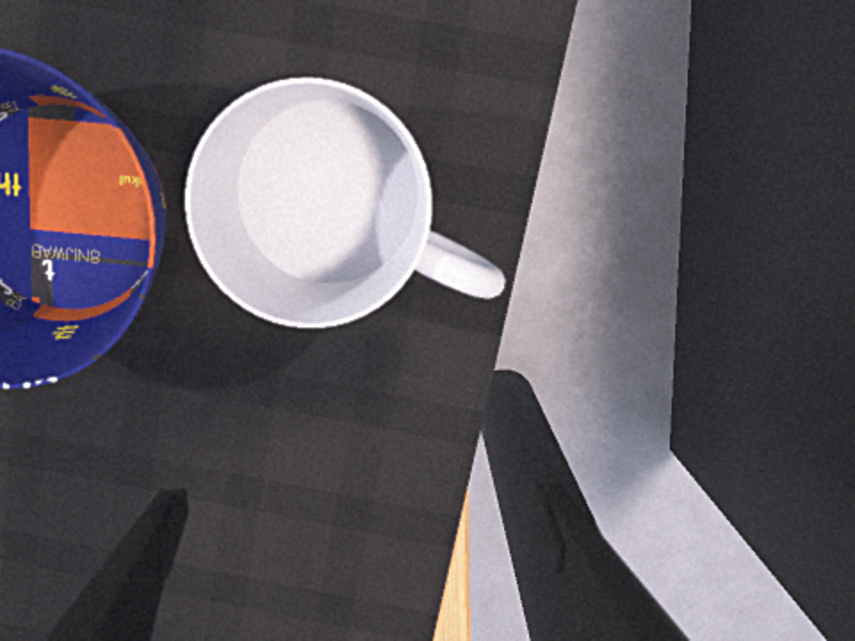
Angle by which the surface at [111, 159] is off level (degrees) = 0
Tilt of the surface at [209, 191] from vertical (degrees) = 3
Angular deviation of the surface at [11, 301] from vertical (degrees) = 18
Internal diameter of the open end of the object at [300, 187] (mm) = 72
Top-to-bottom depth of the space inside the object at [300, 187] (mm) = 55
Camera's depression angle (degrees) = 77
